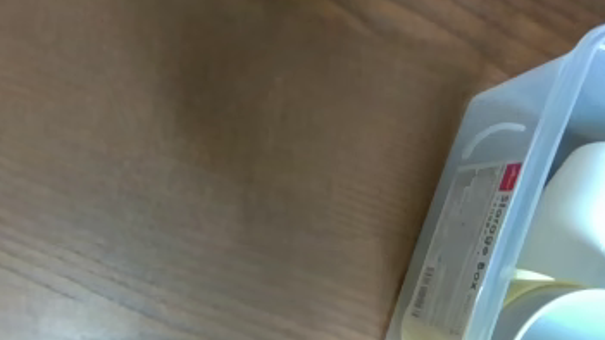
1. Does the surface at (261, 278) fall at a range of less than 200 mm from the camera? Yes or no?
No.
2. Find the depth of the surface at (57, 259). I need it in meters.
Close to 0.268 m.
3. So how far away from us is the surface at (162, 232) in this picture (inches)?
11.2 in, roughly.
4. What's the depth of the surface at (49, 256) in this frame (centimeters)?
Somewhere near 26.8 cm.
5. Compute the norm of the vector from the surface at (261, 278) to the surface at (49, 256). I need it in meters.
Roughly 0.111 m.
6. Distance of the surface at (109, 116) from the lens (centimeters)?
About 27.9 cm from the camera.
